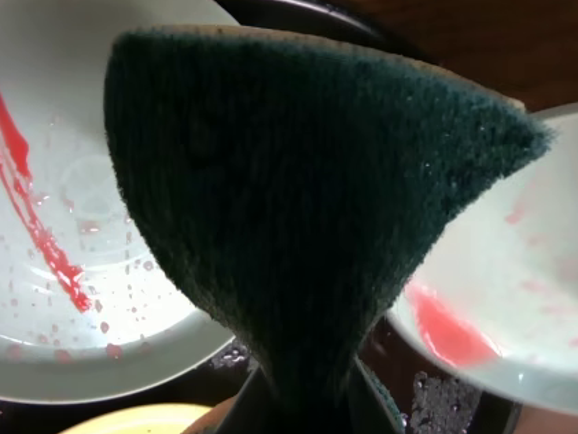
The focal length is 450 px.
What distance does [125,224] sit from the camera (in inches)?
8.07

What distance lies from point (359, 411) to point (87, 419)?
0.202 m

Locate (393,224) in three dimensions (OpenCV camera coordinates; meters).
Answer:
(0.017, 0.001, 0.071)

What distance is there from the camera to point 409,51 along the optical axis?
23.9 cm

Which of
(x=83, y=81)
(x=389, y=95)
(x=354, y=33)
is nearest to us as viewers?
(x=389, y=95)

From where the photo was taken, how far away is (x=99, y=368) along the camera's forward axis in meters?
0.211

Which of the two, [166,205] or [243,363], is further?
[243,363]

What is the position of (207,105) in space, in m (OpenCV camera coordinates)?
(-0.013, -0.018, 0.071)

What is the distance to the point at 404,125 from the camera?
0.069 meters

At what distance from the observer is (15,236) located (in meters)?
0.190

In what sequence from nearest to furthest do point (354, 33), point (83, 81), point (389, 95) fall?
point (389, 95) < point (83, 81) < point (354, 33)

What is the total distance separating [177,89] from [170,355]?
176 millimetres

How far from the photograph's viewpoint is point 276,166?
0.069 metres

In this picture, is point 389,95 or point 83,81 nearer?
point 389,95

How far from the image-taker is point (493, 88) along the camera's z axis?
272 mm

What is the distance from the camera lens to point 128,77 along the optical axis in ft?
0.254

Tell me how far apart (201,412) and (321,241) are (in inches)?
7.32

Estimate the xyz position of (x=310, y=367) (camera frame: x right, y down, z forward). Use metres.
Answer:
(0.004, 0.024, 0.071)

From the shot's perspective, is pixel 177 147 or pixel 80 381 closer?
pixel 177 147

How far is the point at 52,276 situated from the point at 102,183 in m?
0.047

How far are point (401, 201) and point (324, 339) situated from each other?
2.5cm

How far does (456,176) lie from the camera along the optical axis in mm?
73
